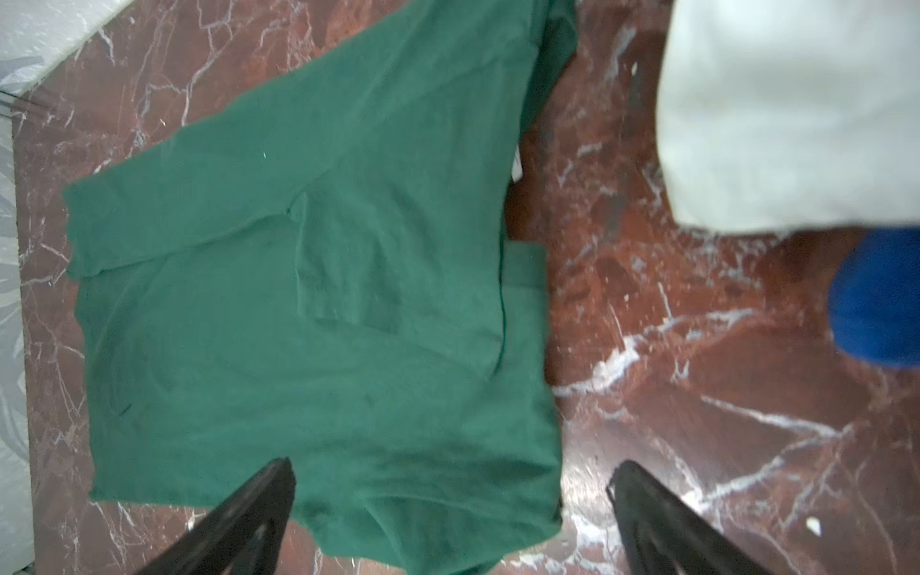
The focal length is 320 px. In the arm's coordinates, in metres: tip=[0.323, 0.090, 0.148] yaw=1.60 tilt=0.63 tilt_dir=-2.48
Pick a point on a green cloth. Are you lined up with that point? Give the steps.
Green cloth: at (311, 302)
Going straight down, the gripper lands at: (520, 379)
Offset right in the picture ≈ -0.182 m
Offset up in the picture ≈ 0.046 m
Picture right, in the arm's axes = (cos(yaw), sin(yaw)) = (cos(1.60), sin(1.60)) = (-0.029, 1.000)
Picture up, in the arm's axes = (-sin(yaw), cos(yaw)) = (-1.000, -0.029)
Move = offset right × picture right + offset up × picture up = -0.182 × (-0.029, 1.000) + 0.046 × (-1.000, -0.029) = (-0.041, -0.183) m
New position = tip + move = (0.323, 0.090) + (-0.041, -0.183) = (0.282, -0.093) m
Distance to move = √((-0.041)² + (-0.183)²) = 0.188 m
Lined up (within 0.02 m)? 0.188 ≥ 0.02, so no
